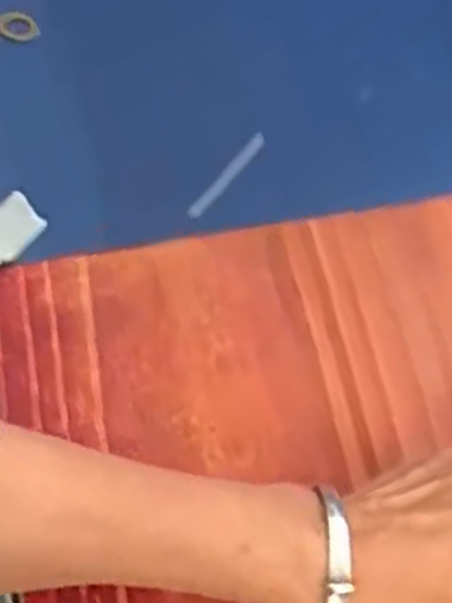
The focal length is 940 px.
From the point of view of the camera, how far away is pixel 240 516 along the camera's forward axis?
1.055 feet

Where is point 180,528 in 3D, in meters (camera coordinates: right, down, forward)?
(-0.015, 0.075, 0.315)

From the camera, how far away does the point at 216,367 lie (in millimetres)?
445

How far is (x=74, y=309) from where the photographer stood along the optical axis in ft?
1.475

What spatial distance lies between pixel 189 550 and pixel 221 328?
0.154m

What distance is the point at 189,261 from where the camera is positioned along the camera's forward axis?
0.466 meters

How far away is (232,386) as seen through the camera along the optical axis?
441 mm

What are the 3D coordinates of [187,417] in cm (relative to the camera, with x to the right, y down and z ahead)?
(-1.8, 5.3, 43.4)

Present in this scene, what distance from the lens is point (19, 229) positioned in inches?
18.28

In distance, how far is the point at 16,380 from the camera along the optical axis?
432 mm

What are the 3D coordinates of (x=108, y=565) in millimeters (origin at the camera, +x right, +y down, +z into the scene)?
(-40, 88, 318)

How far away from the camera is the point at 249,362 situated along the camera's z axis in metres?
0.447

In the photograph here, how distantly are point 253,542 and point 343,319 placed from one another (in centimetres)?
16.3

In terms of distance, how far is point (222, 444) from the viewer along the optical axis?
0.431 m
